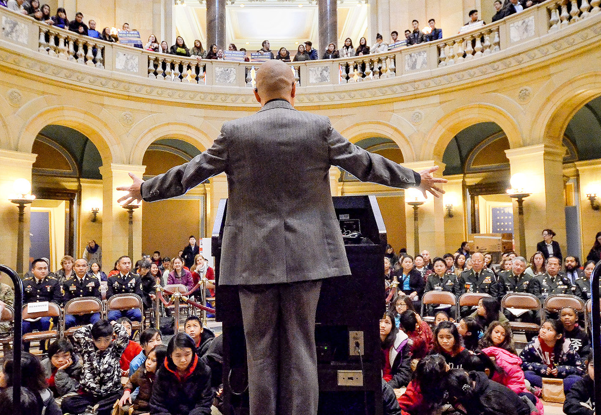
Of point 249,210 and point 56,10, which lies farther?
point 56,10

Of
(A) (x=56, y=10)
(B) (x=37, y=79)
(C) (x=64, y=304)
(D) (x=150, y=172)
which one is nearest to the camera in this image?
(C) (x=64, y=304)

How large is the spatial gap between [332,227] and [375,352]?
640 mm

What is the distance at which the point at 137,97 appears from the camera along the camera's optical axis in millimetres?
11637

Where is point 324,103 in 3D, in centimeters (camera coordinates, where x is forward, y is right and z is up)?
(1263, 59, 260)

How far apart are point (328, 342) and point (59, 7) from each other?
514 inches

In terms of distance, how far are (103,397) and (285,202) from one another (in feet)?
11.4

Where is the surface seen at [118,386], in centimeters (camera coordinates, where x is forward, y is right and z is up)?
(463, -170, -167)

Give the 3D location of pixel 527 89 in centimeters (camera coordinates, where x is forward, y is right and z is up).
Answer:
(1043, 451, 236)

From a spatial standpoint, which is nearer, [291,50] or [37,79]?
[37,79]

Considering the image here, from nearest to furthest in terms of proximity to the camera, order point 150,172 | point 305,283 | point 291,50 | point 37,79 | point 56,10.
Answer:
point 305,283 → point 37,79 → point 56,10 → point 150,172 → point 291,50

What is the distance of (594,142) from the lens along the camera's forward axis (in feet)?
41.2

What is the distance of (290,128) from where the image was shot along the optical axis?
205cm

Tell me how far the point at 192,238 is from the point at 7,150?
5.00 metres

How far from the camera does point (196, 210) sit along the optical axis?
50.2ft

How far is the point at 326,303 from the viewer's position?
7.56ft

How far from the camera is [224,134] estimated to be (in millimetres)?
2085

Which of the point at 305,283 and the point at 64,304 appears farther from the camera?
the point at 64,304

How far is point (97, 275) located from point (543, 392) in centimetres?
661

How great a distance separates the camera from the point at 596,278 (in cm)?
249

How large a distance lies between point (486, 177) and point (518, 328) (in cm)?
792

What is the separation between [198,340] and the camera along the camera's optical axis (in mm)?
5543

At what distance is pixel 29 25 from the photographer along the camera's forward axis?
9922 mm
